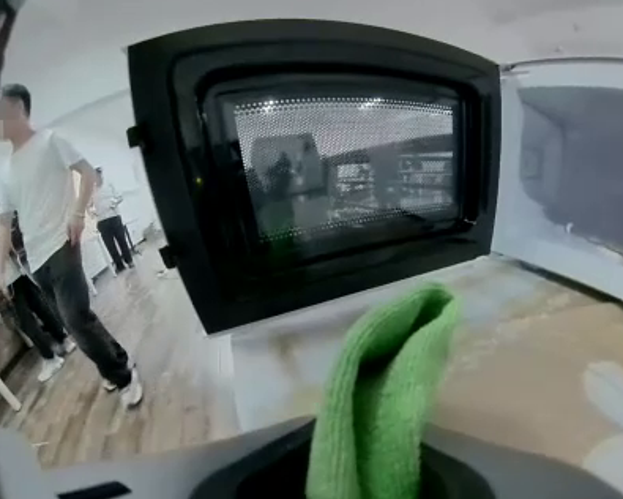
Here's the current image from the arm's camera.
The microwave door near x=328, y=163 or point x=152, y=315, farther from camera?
point x=152, y=315
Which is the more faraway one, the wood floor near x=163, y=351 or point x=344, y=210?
the wood floor near x=163, y=351
